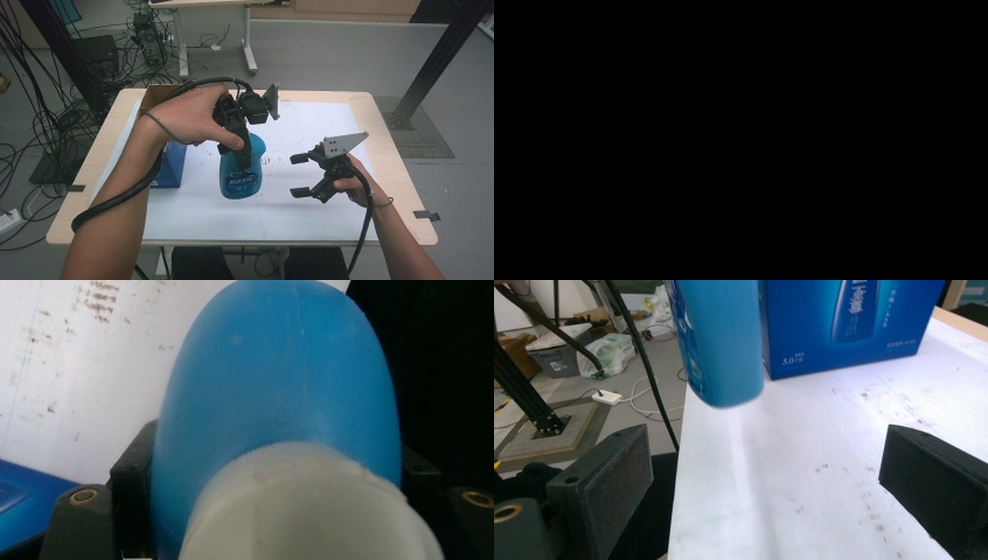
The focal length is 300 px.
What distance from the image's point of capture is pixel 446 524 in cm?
7.8

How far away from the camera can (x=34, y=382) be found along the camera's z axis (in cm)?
32.0

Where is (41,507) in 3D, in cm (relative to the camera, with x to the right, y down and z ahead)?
(-20.1, 8.5, 28.4)

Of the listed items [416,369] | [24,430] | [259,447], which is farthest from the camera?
[416,369]

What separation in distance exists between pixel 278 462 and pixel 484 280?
45.9 cm

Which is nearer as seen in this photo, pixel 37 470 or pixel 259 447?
pixel 259 447

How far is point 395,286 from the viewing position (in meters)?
0.40

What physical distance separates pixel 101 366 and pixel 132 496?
0.28 meters

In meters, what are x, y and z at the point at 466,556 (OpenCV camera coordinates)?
(0.046, 0.028, 0.066)

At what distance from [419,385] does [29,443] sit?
46.9cm

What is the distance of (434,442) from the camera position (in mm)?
370

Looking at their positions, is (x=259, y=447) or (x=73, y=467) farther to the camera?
(x=73, y=467)

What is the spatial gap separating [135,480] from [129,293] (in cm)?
28.5

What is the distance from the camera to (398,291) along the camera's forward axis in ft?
1.32

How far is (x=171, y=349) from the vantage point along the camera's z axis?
325 mm

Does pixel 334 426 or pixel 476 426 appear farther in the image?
pixel 476 426

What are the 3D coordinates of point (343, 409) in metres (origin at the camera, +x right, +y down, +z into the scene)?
(0.024, -0.003, 0.076)

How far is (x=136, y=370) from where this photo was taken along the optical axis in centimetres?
32.6

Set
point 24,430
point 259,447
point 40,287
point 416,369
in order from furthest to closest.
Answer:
point 416,369 → point 24,430 → point 40,287 → point 259,447

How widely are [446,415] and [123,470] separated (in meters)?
0.38

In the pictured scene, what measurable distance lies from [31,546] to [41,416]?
316mm

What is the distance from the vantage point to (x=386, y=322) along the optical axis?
0.41m

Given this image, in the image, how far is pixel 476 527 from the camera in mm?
70
